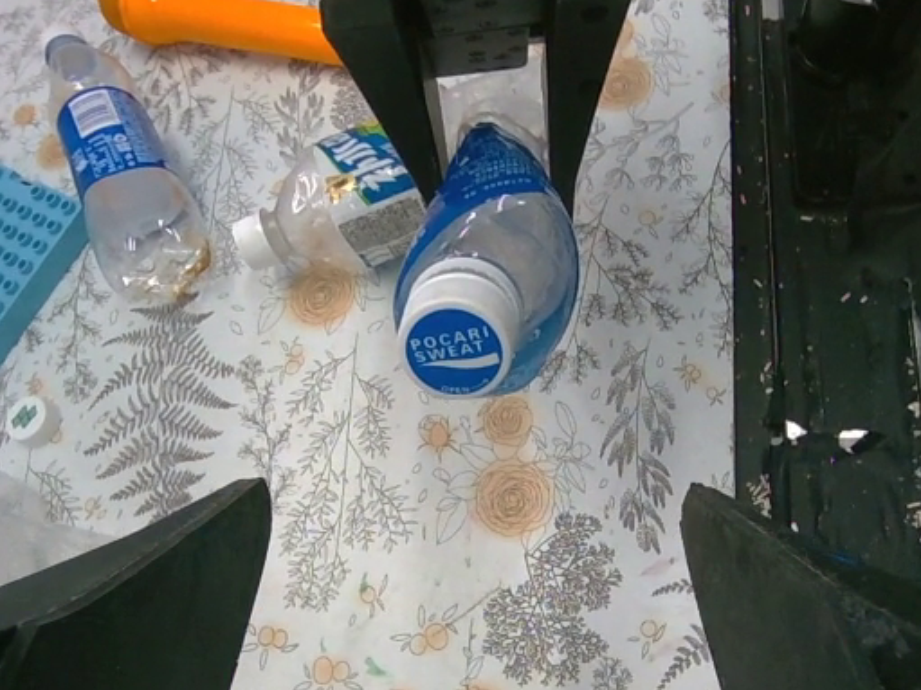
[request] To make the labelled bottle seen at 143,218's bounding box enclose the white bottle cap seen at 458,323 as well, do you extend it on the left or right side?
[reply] right
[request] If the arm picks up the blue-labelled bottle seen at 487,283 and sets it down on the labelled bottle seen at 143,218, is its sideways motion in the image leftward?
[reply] yes
